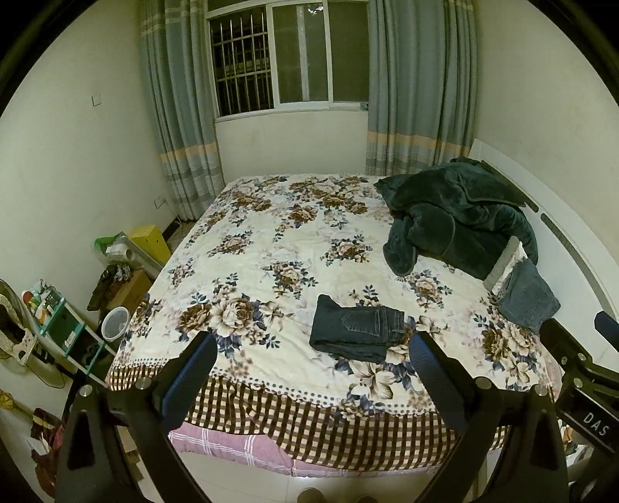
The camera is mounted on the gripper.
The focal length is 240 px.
Camera-to-spot at pixel [226, 285] range? Answer in cm.

115 cm

Camera-to-bin at pixel [114, 329] range? Answer in cm.

132 cm

Camera-to-floral bedspread at pixel [271, 248] range? Answer in cm.

135 cm

